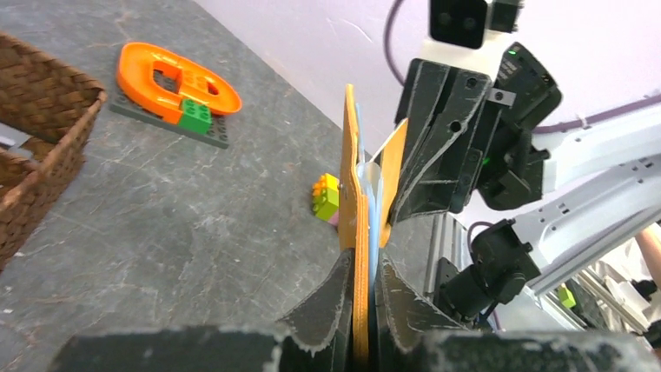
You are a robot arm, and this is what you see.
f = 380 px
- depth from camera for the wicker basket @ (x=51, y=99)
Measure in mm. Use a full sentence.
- The range from the camera to the wicker basket @ (x=51, y=99) is 290 mm.
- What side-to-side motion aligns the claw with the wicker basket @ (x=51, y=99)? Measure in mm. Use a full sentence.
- Taken left-right from the claw, the wicker basket @ (x=51, y=99) is located 246 mm to the left.
